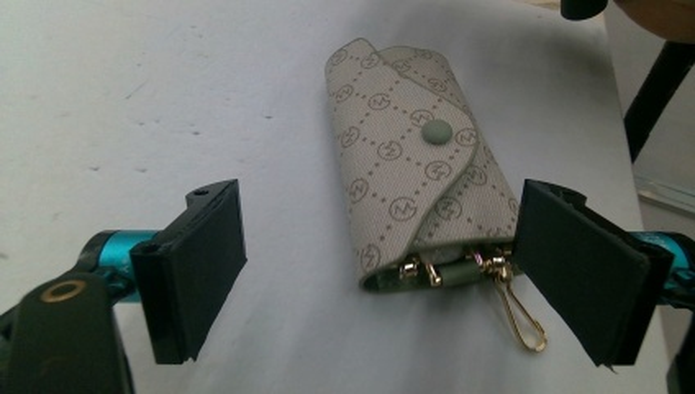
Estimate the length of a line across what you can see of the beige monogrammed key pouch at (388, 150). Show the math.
Actual size ≈ 5.9 cm
Edge pixels: (339, 164), (475, 127)
Size in the image = √((475 - 339)² + (164 - 127)²) = 141 px
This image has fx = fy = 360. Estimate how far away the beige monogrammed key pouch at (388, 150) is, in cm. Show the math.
Depth = focal length · actual size / size in the image = 360 · 5.9 / 141 = 15.1 cm
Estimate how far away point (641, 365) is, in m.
0.119
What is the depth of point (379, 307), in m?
0.129
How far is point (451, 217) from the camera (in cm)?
13.1
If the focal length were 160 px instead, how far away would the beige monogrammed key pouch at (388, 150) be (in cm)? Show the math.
Depth = focal length · actual size / size in the image = 160 · 5.9 / 141 = 6.7 cm
